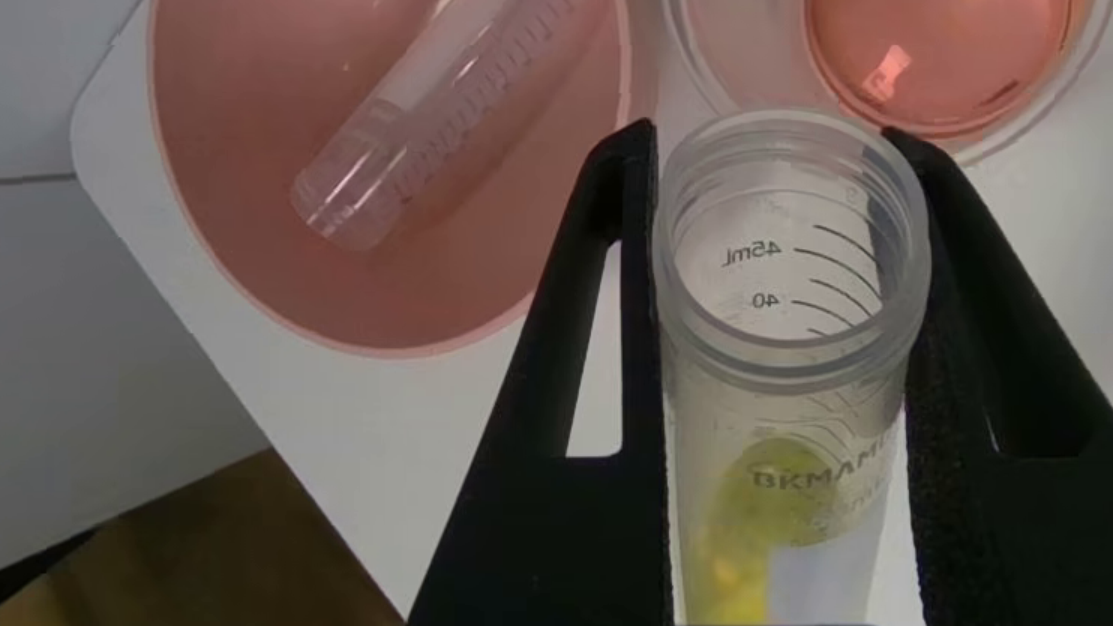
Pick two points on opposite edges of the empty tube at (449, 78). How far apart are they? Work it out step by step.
Real size: about 3.1 cm
Endpoints: (411, 44), (491, 114)
Apparent size = sqrt((491 - 411)^2 + (114 - 44)^2) = 106 px
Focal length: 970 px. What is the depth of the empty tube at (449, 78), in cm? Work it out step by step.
Distance from the camera = focal length * real size / apparent size = 970 * 3.1 / 106 = 28.4 cm
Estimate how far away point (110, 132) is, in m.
0.387
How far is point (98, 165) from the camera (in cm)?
39.2
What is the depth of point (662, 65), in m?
0.303
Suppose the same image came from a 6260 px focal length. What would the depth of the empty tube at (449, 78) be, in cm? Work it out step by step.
Distance from the camera = focal length * real size / apparent size = 6260 * 3.1 / 106 = 183.1 cm
